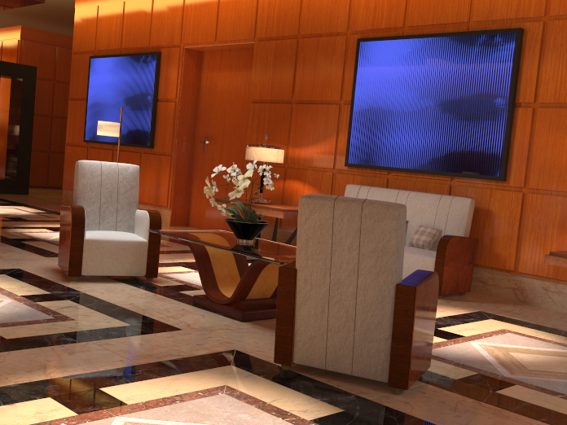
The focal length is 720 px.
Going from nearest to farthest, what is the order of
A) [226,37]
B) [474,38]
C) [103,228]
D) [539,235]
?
[103,228] < [539,235] < [474,38] < [226,37]

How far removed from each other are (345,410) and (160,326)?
166 cm

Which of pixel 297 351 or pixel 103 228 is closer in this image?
pixel 297 351

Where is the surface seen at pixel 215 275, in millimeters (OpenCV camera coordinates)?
(-506, 471, 5382)

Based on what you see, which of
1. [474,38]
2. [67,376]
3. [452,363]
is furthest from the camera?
[474,38]

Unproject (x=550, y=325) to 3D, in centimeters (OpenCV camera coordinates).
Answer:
(217, 92, 582)

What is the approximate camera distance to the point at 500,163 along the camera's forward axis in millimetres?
6906

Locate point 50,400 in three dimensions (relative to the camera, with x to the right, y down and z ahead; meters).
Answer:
(-0.99, 0.81, 3.09)

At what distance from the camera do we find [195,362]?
3.85 m

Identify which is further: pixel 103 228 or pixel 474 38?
pixel 474 38

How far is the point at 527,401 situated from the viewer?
3.70 meters

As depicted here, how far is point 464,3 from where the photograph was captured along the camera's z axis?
23.9ft

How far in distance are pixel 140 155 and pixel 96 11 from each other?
2832 millimetres

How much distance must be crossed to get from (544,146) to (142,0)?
23.2 feet

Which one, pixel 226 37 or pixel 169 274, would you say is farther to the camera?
pixel 226 37

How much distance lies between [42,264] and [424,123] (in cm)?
402

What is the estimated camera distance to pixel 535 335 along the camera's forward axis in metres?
5.36

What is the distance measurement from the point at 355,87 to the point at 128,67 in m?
4.71

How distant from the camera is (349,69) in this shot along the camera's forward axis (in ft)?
27.3

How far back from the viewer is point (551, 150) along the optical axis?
21.7 ft

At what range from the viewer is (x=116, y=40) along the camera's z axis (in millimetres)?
11812

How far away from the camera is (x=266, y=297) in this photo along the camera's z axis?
17.2 ft

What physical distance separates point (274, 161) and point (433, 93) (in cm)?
196
